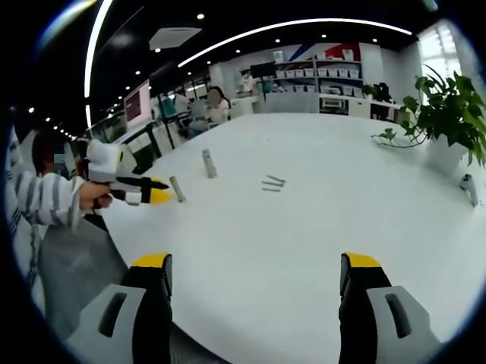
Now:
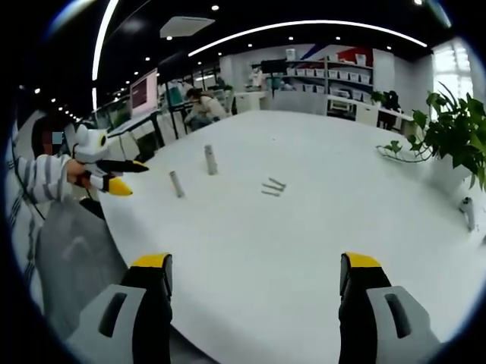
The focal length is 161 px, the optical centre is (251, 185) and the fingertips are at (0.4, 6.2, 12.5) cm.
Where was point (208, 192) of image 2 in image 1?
[208, 194]
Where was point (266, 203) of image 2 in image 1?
[266, 201]
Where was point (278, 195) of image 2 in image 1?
[278, 190]
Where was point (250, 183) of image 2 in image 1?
[248, 183]
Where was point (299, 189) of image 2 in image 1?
[298, 185]
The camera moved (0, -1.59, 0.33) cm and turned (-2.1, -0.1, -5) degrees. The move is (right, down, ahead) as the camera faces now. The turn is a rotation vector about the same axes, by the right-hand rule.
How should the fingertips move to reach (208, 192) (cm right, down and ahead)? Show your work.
Same point in image 1: (208, 194)
Lens distortion: small
Without the rotation = (208, 194) rotated by (2.1, 0.1, 5) degrees = (208, 184)
Shift in y = 184 - 192 = -8 px, too small to triangulate
Estimated depth ≈ 35.4 cm
Right of the camera ≈ -9.6 cm
Down from the camera ≈ 1.6 cm
Offset = (right, down, depth) - fingertips = (-9.6, 1.6, 35.4) - (0.4, 6.2, 12.5) = (-10.0, -4.6, 22.9) cm
Between the fingers? no
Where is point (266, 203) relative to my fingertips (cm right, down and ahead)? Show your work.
Same point in image 1: (266, 201)
Lens distortion: small
Without the rotation = (266, 201) rotated by (2.1, 0.1, 5) degrees = (265, 196)
Shift in y = 196 - 203 = -7 px, too small to triangulate
Estimated depth ≈ 30.6 cm
Right of the camera ≈ 3.0 cm
Down from the camera ≈ 3.6 cm
Offset = (right, down, depth) - fingertips = (3.0, 3.6, 30.6) - (0.4, 6.2, 12.5) = (2.6, -2.6, 18.1) cm
Between the fingers? no
